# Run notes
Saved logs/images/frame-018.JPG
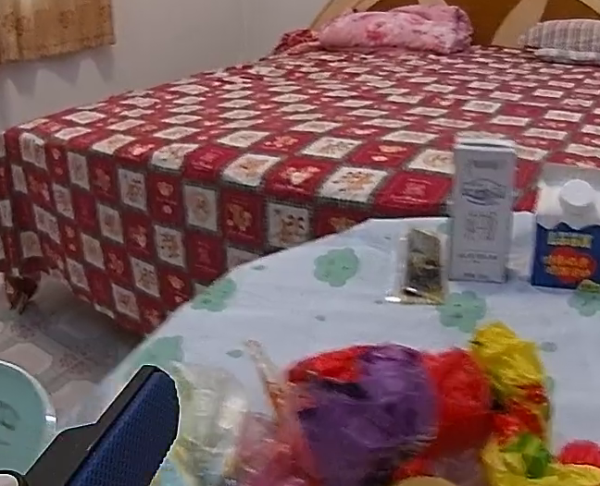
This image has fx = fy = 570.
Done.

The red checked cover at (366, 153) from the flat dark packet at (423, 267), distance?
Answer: ~0.400 metres
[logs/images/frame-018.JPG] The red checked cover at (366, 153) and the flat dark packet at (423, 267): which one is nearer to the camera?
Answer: The flat dark packet
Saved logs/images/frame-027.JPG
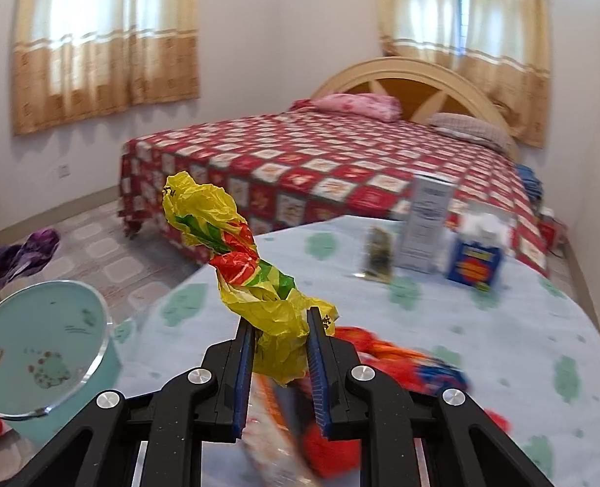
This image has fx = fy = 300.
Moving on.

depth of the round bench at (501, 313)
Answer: ~0.318 metres
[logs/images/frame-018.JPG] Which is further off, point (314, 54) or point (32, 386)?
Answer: Point (314, 54)
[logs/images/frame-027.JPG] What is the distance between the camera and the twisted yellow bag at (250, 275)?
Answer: ~0.119 metres
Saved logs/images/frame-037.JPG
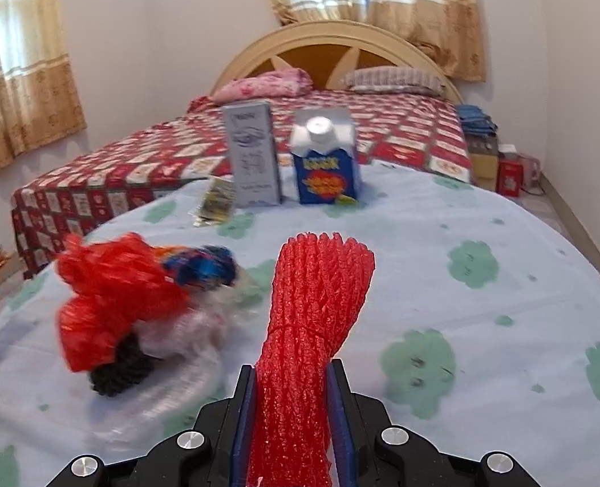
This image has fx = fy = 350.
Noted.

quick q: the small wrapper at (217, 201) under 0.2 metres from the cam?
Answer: No
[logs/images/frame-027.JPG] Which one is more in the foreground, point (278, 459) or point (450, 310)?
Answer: Point (278, 459)
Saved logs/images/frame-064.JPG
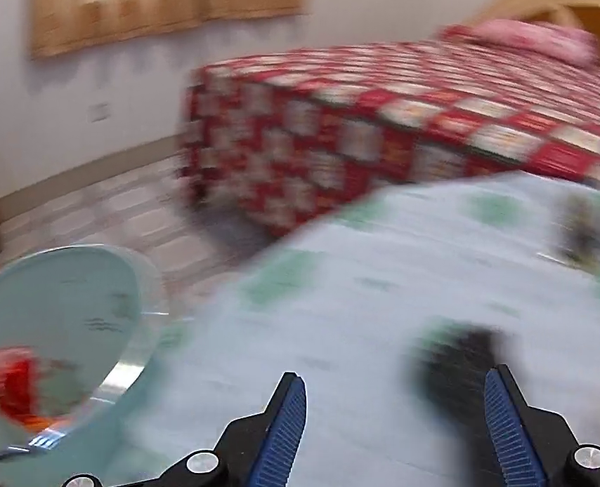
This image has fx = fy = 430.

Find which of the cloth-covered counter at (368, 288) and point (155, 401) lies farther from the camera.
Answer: The cloth-covered counter at (368, 288)
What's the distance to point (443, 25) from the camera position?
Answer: ~2.653 metres
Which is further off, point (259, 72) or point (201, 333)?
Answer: Point (259, 72)
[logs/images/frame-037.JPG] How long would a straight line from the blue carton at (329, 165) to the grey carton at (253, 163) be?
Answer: ~0.090 metres
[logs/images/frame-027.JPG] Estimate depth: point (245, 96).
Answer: ~2.717 metres
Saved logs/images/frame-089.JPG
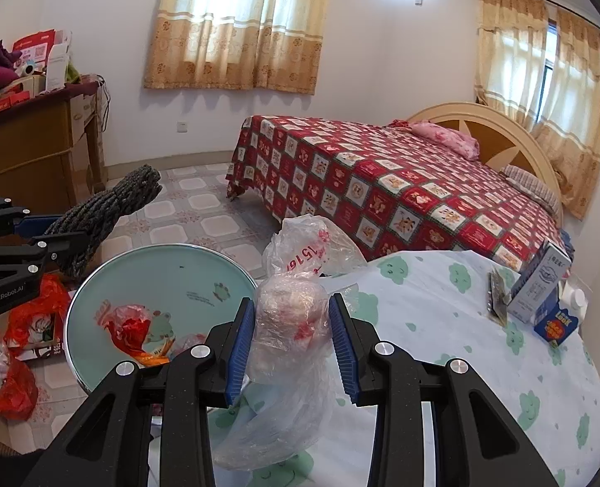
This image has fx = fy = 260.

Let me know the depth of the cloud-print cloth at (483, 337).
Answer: ~0.252 metres
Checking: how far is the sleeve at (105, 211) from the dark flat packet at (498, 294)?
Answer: ~0.488 metres
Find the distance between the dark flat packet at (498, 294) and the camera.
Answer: ~0.299 metres
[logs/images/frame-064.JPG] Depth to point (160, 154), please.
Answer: ~2.275 metres
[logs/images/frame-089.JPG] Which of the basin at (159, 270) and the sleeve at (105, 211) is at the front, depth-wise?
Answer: The sleeve
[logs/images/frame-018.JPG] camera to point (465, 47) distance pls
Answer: ~2.384 metres
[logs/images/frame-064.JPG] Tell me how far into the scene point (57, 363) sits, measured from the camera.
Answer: ~0.399 metres
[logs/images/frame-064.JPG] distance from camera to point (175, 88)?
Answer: ~2.168 metres
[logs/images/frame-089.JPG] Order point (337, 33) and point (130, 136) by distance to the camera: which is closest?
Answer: Point (130, 136)
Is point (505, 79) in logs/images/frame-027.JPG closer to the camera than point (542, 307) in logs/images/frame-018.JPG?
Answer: No
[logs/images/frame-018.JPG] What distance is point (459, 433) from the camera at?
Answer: ~0.267 metres
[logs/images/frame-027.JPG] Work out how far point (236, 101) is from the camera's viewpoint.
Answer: ~2.651 metres
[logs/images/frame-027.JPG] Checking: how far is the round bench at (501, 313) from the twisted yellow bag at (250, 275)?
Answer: ~0.351 metres
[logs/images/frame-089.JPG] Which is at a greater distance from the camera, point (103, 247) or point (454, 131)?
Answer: Point (454, 131)
